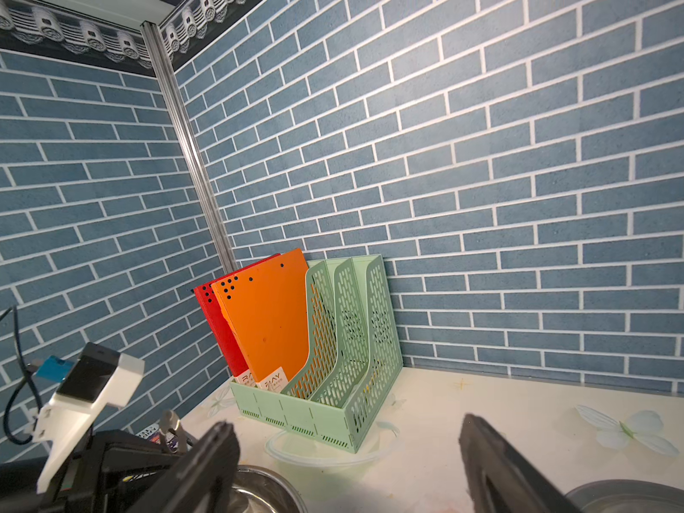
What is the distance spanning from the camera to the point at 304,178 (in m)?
0.724

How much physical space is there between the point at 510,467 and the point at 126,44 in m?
1.071

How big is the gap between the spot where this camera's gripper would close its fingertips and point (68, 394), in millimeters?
249

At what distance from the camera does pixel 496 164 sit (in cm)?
51.1

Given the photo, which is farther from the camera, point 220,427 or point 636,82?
point 636,82

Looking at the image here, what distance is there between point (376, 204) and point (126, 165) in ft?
2.116

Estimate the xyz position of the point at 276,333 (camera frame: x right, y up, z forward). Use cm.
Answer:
(-15.3, -16.9, 66.8)

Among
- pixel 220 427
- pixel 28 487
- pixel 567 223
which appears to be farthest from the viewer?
pixel 567 223

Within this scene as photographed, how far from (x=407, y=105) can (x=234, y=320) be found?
53.8 cm

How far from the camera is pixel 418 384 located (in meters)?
0.657

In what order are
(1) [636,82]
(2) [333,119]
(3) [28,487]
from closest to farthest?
(3) [28,487]
(1) [636,82]
(2) [333,119]

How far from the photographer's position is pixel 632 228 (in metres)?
0.445

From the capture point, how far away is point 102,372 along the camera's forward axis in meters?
0.225

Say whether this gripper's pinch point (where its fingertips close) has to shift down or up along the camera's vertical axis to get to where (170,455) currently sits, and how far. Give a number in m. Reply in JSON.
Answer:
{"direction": "down", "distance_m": 0.114}

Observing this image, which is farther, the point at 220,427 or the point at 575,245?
the point at 575,245

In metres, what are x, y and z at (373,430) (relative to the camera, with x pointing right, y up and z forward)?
(0.063, -0.321, 0.562)

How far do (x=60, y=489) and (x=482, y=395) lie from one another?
0.632 meters

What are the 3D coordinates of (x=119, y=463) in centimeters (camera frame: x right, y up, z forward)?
(-18.1, -15.7, 22.8)

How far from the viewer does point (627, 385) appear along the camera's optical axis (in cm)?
49.9

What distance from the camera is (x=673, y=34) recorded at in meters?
0.375

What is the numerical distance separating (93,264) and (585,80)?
99.7 centimetres

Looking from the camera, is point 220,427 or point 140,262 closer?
point 220,427

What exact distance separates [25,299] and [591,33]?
3.494 ft

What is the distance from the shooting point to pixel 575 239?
0.488 m

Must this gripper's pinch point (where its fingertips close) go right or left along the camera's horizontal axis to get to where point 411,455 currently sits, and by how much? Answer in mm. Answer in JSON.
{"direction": "right", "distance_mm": 121}

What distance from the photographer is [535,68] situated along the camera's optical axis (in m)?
0.450

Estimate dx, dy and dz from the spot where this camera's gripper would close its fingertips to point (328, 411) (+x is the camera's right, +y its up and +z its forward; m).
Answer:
(-0.024, -0.210, 0.424)
